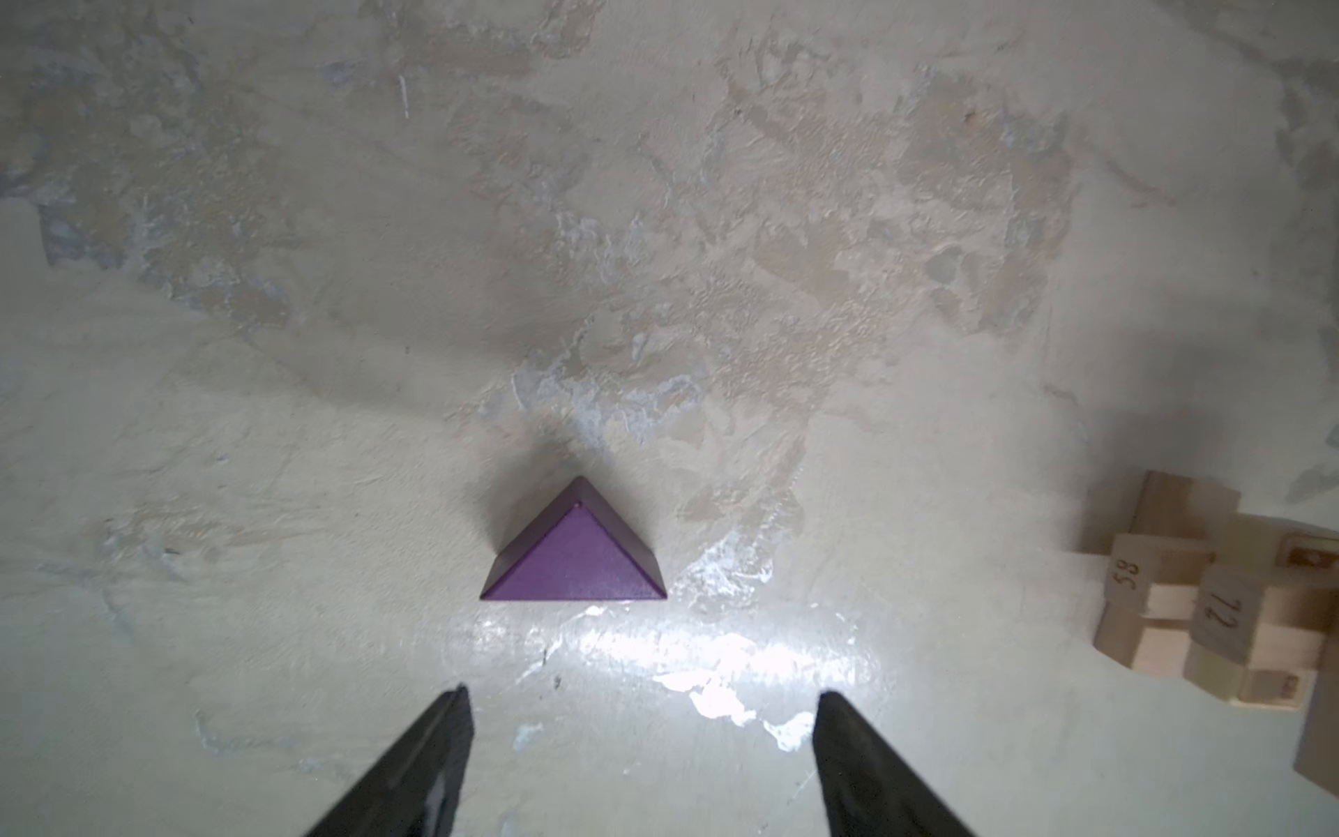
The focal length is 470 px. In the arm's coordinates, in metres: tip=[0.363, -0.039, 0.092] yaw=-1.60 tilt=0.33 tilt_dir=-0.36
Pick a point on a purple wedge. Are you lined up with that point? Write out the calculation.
Purple wedge: pixel (576, 559)
Where the gripper would land: (620, 555)
Gap right in the picture ≈ -0.014 m
Gap up in the picture ≈ 0.000 m
Picture right, in the arm's axes = (cos(yaw), sin(yaw)) = (cos(-1.60), sin(-1.60)) = (-0.029, -1.000)
Picture up, in the arm's axes = (-sin(yaw), cos(yaw)) = (1.000, -0.029)
Move = gap right × picture right + gap up × picture up = -0.014 × (-0.029, -1.000) + 0.000 × (1.000, -0.029) = (0.000, 0.014) m
Goal = tip + move = (0.363, -0.039) + (0.000, 0.014) = (0.363, -0.025) m
Distance to move = √(0.000² + 0.014²) = 0.014 m
Lined up (within 0.02 m)? 0.014 < 0.02, so yes
